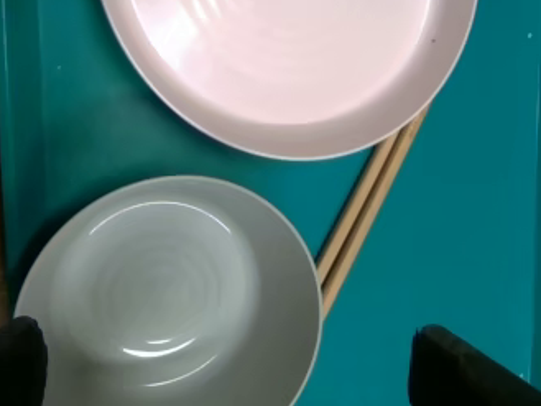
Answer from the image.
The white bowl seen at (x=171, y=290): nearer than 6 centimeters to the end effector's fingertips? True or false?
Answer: false
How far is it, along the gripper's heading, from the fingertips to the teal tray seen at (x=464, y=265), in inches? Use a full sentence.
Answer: The forward distance from the fingertips along the approach axis to the teal tray seen at (x=464, y=265) is 6.8 inches.
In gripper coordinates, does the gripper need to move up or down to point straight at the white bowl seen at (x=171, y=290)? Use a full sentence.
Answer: To aim directly at the white bowl seen at (x=171, y=290), the end effector must shift, in its own frame, down.
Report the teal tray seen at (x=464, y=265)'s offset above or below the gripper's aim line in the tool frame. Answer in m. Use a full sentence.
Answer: The up/down move of the end effector in its own frame that lines it up with the teal tray seen at (x=464, y=265) is 0.115 meters down.
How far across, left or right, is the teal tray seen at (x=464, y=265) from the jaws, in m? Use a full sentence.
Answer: The side offset from the fingertips to the teal tray seen at (x=464, y=265) works out to 0.132 meters right.
